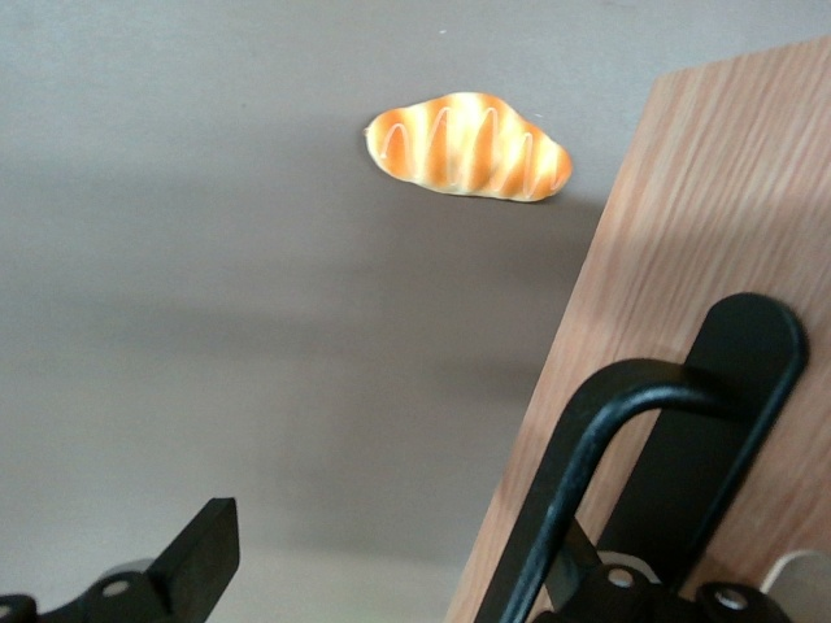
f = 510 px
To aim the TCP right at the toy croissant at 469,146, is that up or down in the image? up
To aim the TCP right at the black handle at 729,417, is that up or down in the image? up
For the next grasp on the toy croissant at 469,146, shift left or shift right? right
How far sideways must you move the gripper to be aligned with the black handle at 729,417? right 83 mm
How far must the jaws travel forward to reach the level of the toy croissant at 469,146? 166 mm
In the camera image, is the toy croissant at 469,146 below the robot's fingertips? no
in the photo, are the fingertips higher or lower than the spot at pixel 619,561 higher
